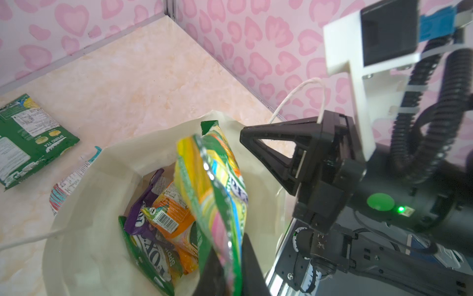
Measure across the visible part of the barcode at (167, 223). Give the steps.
Real size ≈ 3.7 cm
Edges: (156, 214), (175, 229)
Size in the image = √((175 - 156)² + (229 - 214)²) = 24 px
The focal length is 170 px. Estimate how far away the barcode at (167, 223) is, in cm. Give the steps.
Distance = focal length × real size / size in the image = 170 × 3.7 / 24 = 26.2 cm
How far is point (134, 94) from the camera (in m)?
0.448
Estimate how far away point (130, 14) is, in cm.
51.1
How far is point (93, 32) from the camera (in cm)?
46.2
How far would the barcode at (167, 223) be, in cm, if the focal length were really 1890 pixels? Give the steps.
Distance = focal length × real size / size in the image = 1890 × 3.7 / 24 = 291.4 cm
